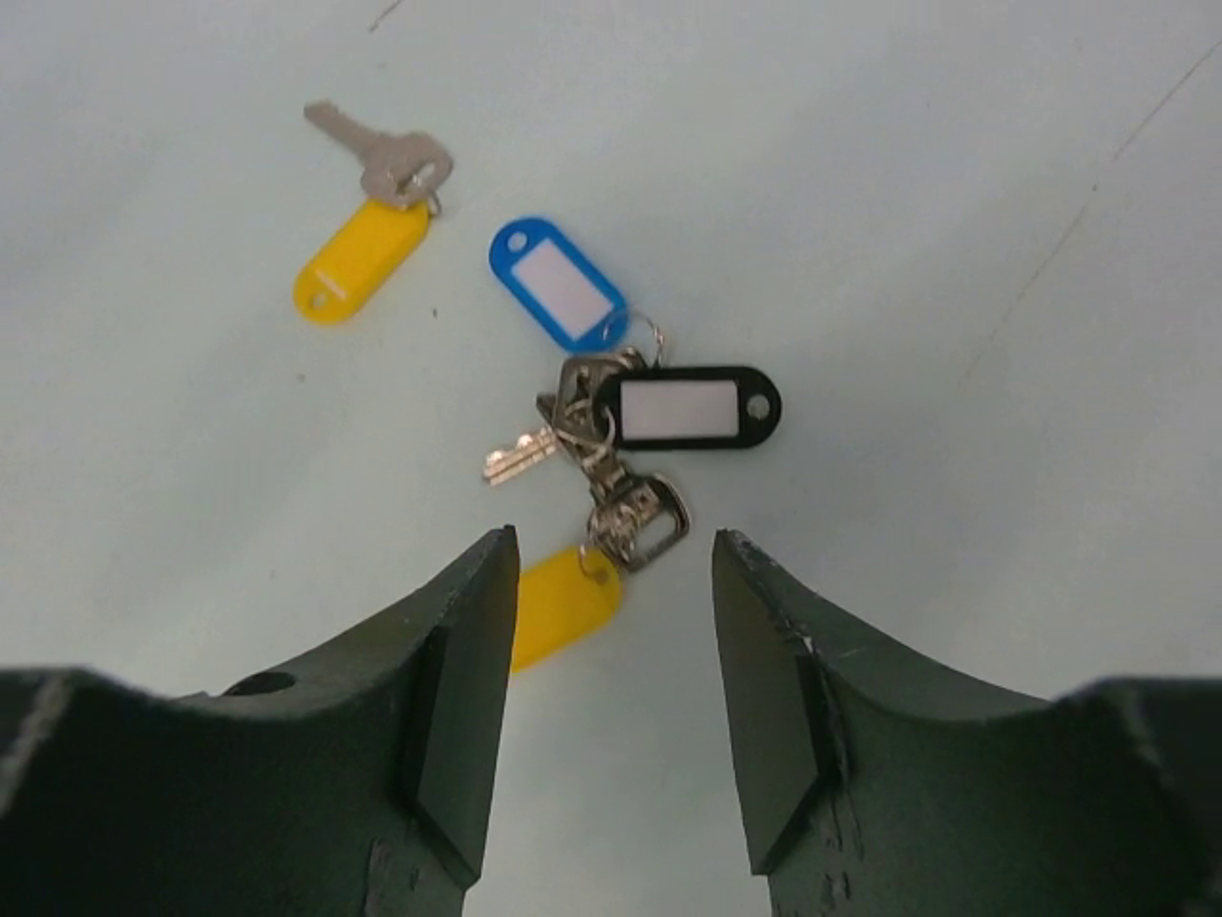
**Suppose a caption reads 'the blue-tagged key at (569, 297) appears on the right side of the yellow tag at (379, 237)'. Is the caption correct?**
Yes

**From the camera's view, to catch the blue-tagged key at (569, 297) before it topples sideways into the yellow tag at (379, 237), put the support on its left or right side?**
Left

